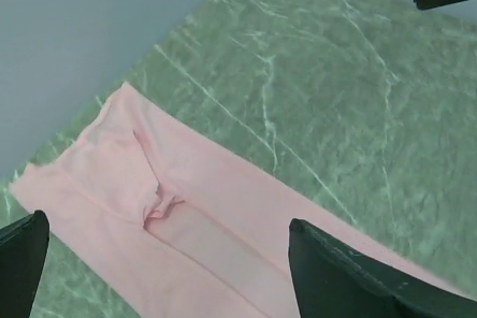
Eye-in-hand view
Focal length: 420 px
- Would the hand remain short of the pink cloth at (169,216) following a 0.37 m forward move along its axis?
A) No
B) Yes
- A) No
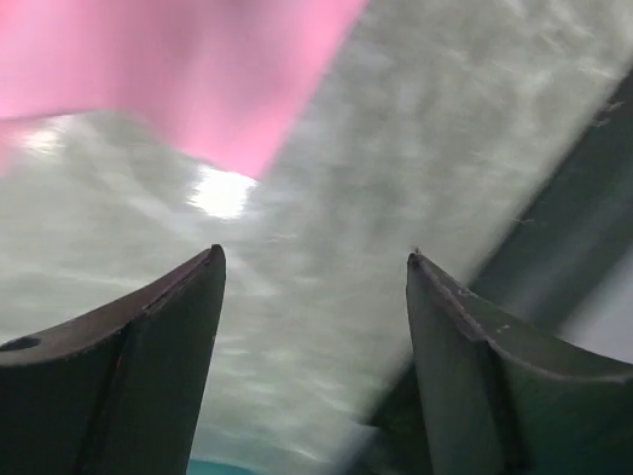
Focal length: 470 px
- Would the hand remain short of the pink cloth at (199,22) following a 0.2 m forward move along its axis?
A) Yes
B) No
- B) No
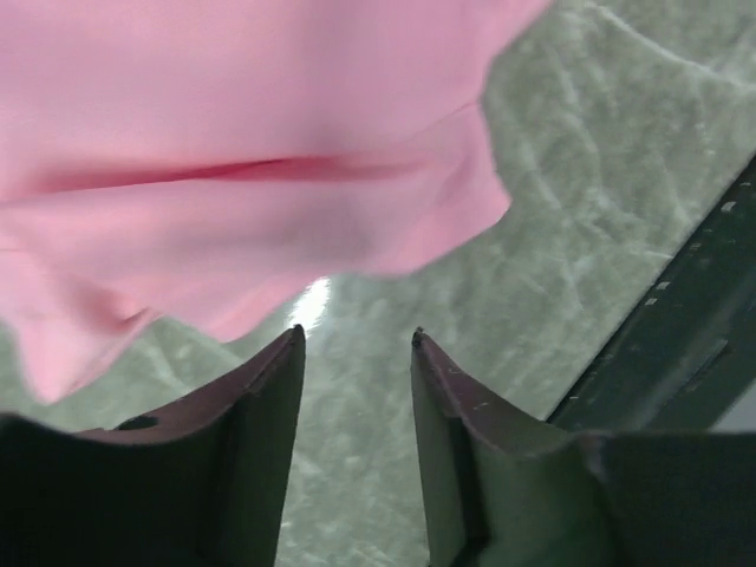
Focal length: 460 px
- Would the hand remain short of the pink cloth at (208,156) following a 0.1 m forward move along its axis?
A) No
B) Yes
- A) No
